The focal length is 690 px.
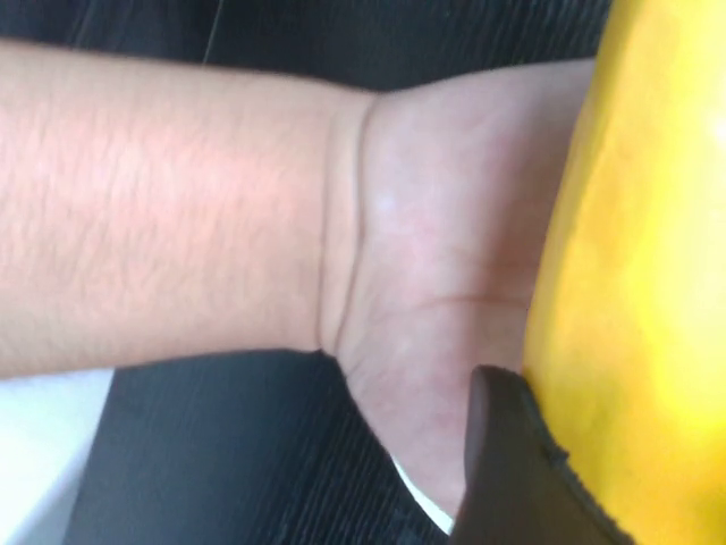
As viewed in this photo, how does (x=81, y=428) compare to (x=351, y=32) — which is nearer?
(x=351, y=32)

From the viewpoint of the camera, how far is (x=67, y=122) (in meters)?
0.152

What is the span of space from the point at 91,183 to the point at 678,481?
12.8 cm

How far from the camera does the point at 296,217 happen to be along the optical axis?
15.9cm

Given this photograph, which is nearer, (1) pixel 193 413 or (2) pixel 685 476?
(2) pixel 685 476

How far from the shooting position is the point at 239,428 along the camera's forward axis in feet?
1.272

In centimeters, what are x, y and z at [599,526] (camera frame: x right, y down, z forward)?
(2.3, 2.3, 6.6)

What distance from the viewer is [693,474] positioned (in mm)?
95

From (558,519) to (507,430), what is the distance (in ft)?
0.072

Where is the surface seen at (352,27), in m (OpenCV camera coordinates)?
(-0.003, -0.126, 0.336)

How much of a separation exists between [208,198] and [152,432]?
0.937 ft

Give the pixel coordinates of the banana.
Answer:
[646,285]

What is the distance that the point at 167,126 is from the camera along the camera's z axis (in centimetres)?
15.5

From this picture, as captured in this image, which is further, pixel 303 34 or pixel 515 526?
pixel 303 34

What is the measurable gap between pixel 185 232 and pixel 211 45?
237 mm

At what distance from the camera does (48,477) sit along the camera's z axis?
436mm

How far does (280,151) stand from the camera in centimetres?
15.8

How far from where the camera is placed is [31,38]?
0.396 metres
